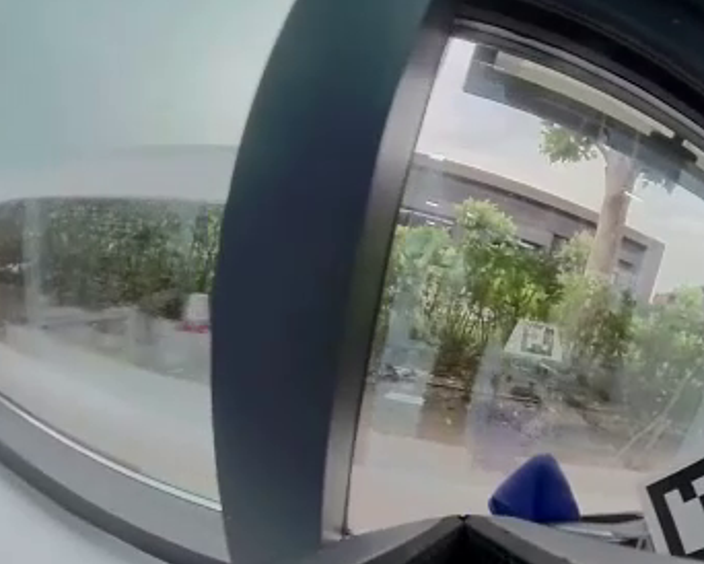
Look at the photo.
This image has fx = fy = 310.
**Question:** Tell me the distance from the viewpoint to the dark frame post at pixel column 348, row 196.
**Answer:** Approximately 6.5 inches

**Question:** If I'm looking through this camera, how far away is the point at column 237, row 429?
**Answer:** Approximately 7.3 inches

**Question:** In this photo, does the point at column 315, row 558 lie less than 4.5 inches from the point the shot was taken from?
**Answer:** Yes

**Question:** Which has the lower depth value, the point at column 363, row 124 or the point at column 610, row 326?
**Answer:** The point at column 363, row 124

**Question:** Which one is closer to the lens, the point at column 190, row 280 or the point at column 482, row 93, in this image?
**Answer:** The point at column 482, row 93

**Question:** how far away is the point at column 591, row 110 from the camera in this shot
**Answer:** Approximately 10.8 inches

